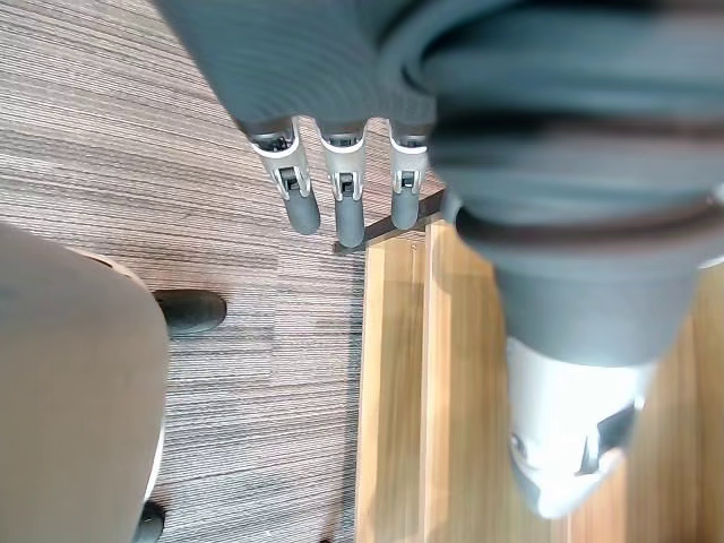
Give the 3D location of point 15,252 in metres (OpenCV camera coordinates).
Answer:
(-0.130, -0.010, 0.122)

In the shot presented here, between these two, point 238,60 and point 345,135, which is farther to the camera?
point 345,135

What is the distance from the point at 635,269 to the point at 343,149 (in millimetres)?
89

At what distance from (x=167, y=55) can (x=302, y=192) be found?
544 mm

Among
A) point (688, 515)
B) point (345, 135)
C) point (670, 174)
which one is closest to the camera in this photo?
point (670, 174)

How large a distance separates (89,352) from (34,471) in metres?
0.047

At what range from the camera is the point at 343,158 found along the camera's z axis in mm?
118

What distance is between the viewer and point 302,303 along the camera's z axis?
23.14 inches

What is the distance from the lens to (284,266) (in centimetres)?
57.5

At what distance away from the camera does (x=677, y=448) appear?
0.284 metres

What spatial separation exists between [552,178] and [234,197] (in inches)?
22.32

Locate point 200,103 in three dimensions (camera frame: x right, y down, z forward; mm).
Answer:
(-265, -274, 525)

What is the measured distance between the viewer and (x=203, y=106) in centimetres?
52.6

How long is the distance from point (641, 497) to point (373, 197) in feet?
1.832

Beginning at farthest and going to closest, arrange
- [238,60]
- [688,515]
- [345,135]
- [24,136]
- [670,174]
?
[24,136] → [688,515] → [345,135] → [238,60] → [670,174]

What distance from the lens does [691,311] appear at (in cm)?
30.2

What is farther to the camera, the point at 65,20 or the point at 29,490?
the point at 65,20

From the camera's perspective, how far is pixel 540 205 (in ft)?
0.156

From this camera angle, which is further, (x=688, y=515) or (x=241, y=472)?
(x=241, y=472)

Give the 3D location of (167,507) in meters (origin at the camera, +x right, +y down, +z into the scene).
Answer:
(-0.295, 0.327, 0.489)

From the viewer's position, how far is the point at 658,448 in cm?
27.0

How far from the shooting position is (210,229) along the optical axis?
52.5cm

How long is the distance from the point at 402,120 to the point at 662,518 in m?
0.374
